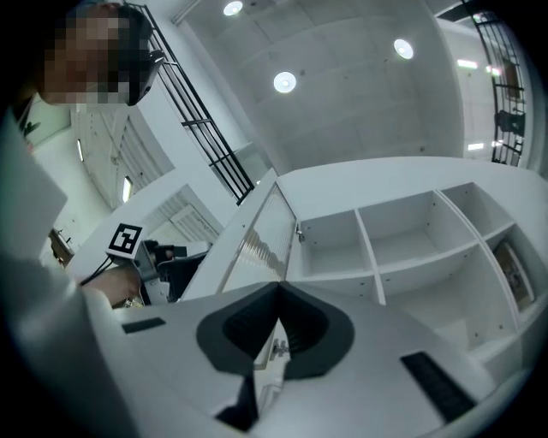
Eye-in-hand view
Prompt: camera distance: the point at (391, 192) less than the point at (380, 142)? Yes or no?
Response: Yes.

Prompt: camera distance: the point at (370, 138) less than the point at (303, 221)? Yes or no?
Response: No.

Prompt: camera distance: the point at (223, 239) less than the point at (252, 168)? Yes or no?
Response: Yes.

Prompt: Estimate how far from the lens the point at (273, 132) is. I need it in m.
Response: 4.0 m.

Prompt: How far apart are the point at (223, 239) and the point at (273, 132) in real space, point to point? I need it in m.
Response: 4.9 m.

